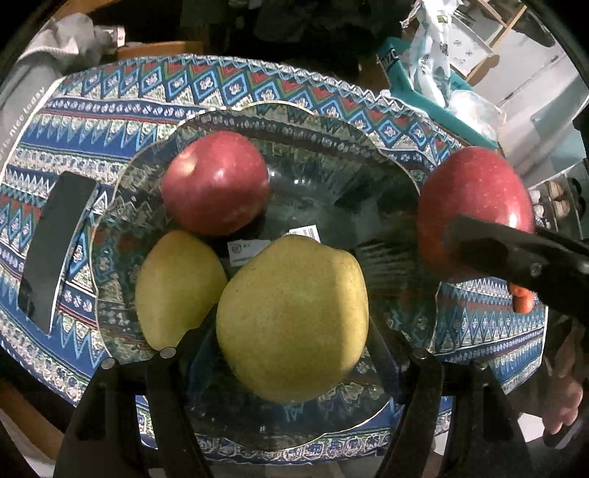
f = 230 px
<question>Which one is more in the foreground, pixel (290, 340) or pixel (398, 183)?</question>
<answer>Pixel (290, 340).</answer>
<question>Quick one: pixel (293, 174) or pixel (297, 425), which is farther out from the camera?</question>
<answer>Pixel (293, 174).</answer>
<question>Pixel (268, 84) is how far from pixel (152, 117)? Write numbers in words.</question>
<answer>Thirteen centimetres.</answer>
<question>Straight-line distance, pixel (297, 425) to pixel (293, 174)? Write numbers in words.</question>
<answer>Twenty-one centimetres.</answer>
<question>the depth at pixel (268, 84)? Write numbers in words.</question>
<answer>Twenty centimetres.</answer>
